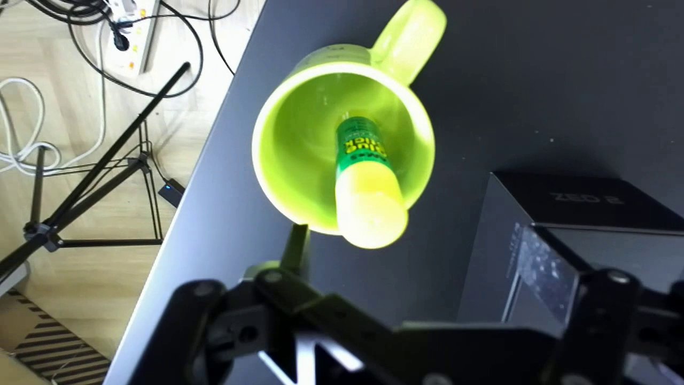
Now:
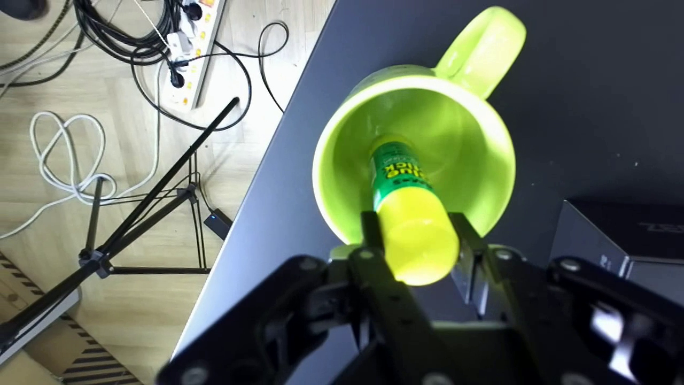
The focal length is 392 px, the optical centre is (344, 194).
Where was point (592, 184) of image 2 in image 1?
[515, 158]
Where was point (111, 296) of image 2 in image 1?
[62, 269]
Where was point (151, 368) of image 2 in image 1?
[110, 339]
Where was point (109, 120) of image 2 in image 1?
[48, 85]
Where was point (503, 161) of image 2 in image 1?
[424, 141]
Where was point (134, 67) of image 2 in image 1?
[72, 27]
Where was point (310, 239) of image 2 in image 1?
[259, 211]
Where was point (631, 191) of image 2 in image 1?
[547, 163]
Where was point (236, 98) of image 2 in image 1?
[187, 63]
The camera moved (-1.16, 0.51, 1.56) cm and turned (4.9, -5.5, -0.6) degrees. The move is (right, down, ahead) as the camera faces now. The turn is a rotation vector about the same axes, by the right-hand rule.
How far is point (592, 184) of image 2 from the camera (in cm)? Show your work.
Match in image 1: (515, 158)
Lens distortion: small
Corrected for the turn = (515, 158) rotated by (-4.9, 5.5, 0.6) degrees = (561, 193)
Shift in x = 561 − 592 = -31 px
Pixels from centre = 561 − 344 = 217 px
Depth = (focal length × move right − pixels from centre × move ahead) ÷ shift = (392 × (-1.16) − 217 × 1.56) ÷ (-31) = (-454.72 − 338.52) ÷ (-31) = -793.24 ÷ (-31) = 25.6 cm
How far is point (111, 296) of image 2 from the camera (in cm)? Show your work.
Match in image 1: (62, 269)
Lens distortion: small
Corrected for the turn = (62, 269) rotated by (-4.9, 5.5, 0.6) degrees = (110, 296)
Shift in x = 110 − 111 = -1 px, too small to triangulate
Depth ≈ 132.5 cm
